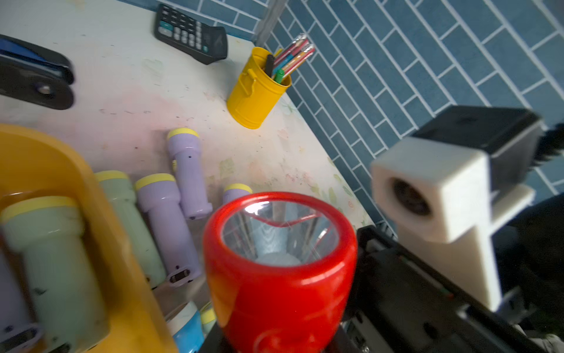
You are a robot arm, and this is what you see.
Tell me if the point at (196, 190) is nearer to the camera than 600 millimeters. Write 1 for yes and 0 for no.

1

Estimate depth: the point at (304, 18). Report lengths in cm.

Roughly 60.1 centimeters from the viewpoint.

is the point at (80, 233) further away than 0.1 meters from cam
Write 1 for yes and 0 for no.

1

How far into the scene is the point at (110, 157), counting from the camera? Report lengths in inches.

9.9 inches.

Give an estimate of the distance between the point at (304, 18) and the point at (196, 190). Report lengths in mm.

It's about 623 millimeters.

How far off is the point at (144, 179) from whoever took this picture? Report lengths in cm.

Approximately 22.6 centimeters.

